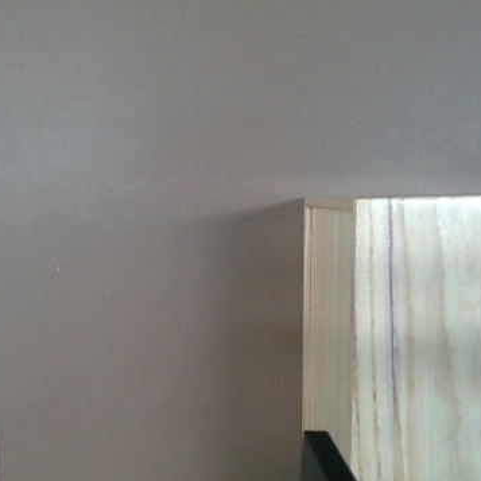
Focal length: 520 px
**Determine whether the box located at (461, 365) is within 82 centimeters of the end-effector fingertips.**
yes

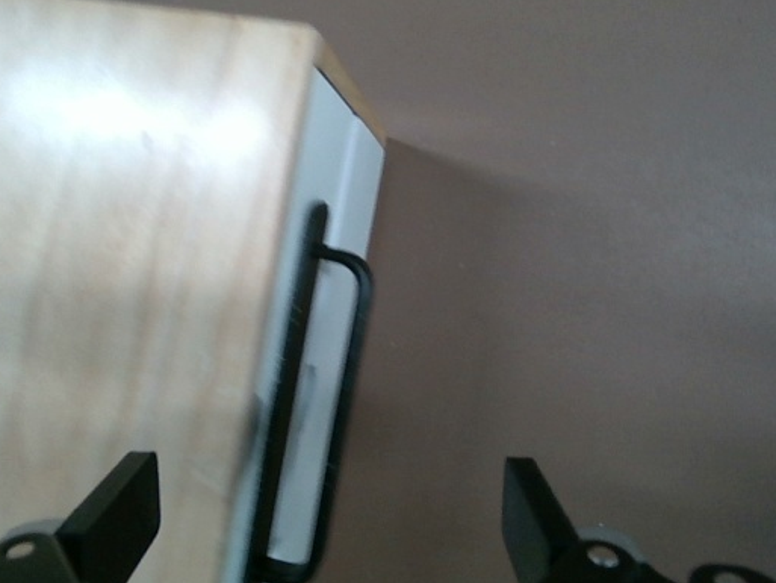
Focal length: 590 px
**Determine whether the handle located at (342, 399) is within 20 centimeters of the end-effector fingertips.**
yes

